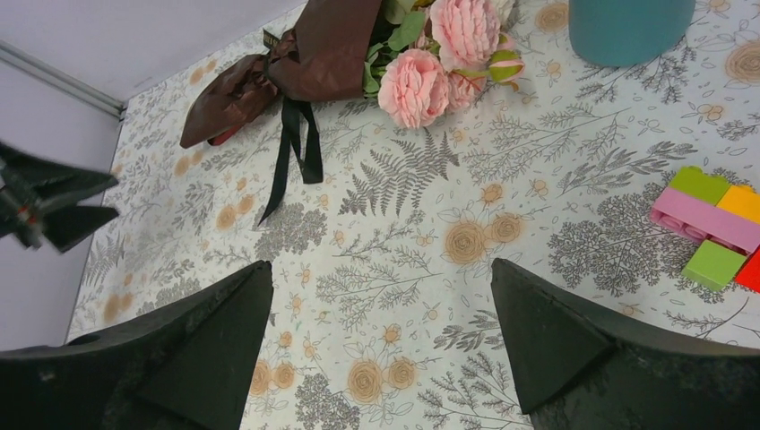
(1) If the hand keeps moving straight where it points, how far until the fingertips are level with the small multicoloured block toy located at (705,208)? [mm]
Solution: 99
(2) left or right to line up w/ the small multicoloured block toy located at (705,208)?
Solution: right
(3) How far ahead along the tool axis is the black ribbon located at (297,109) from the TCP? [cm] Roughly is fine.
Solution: 37
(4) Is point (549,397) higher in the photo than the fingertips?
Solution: no
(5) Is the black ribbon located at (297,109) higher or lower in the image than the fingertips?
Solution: higher
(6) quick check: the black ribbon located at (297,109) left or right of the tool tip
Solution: left
